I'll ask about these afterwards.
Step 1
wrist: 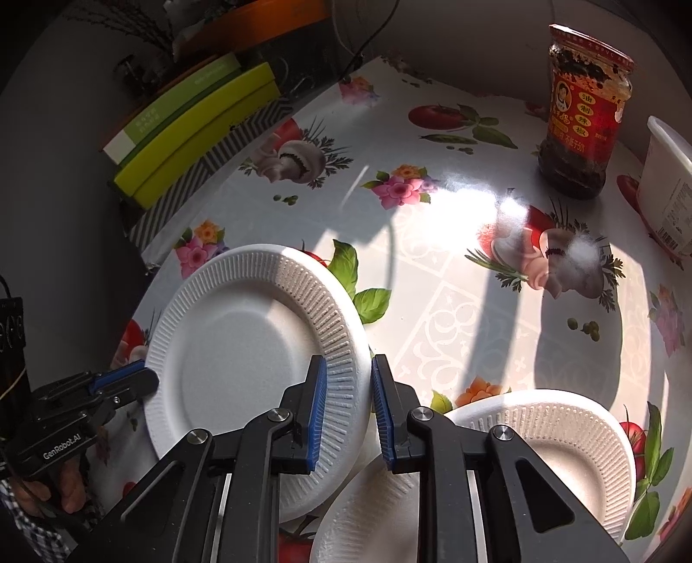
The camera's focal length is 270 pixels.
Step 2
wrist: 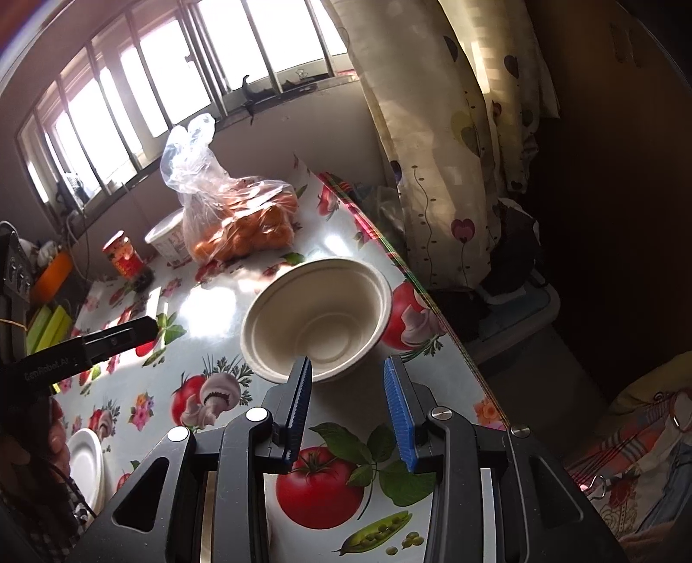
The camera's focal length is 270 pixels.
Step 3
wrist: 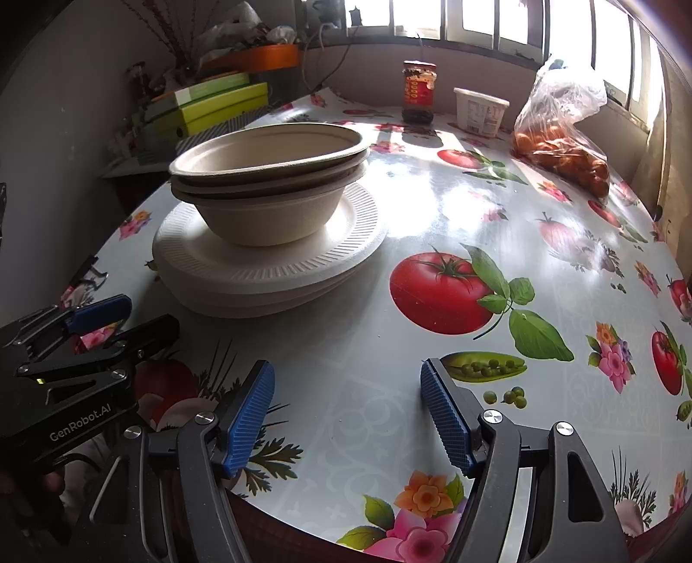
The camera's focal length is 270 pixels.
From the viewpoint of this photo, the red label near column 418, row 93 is 39.0 centimetres away.
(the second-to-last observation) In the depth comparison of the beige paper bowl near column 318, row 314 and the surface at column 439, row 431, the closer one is the surface at column 439, row 431.
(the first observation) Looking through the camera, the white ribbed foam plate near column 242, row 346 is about 15.8 centimetres away.
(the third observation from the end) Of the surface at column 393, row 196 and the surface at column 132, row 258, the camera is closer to the surface at column 393, row 196.
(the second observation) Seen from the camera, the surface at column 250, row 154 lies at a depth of 55.0 centimetres.
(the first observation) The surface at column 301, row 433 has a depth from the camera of 7.2 centimetres.
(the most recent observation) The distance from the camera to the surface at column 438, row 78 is 49.5 centimetres.
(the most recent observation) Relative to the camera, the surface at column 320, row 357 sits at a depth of 13.2 centimetres.
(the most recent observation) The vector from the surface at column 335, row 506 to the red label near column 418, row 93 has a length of 58.1 centimetres.
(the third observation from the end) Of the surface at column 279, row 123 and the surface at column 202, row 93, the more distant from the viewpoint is the surface at column 279, row 123.
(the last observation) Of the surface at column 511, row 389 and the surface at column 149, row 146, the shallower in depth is the surface at column 511, row 389.
